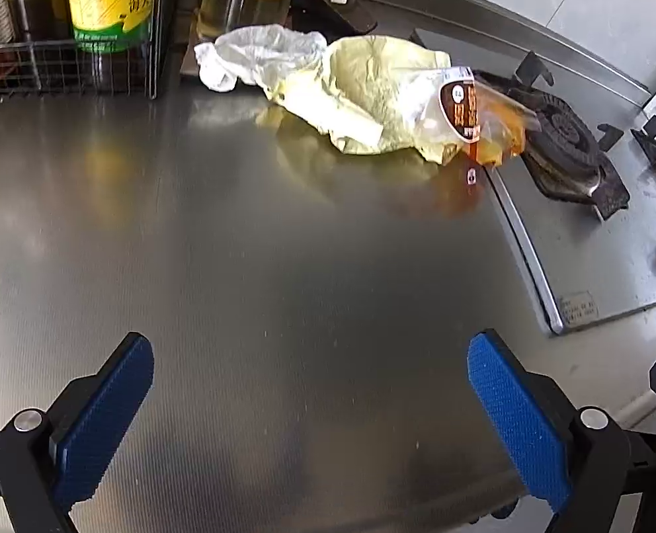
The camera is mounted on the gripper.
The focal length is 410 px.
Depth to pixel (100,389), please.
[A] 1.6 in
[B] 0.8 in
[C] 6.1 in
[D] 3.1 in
D
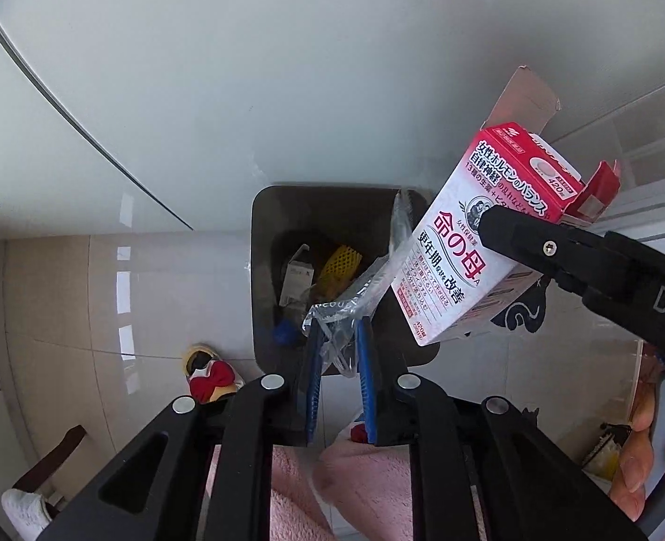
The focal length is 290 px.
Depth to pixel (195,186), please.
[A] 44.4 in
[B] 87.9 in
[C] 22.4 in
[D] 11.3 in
D
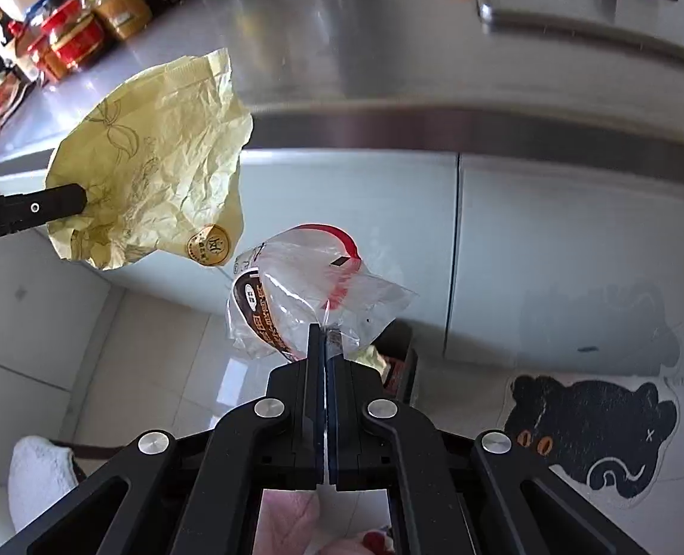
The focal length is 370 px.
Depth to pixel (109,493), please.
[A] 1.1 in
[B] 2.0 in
B
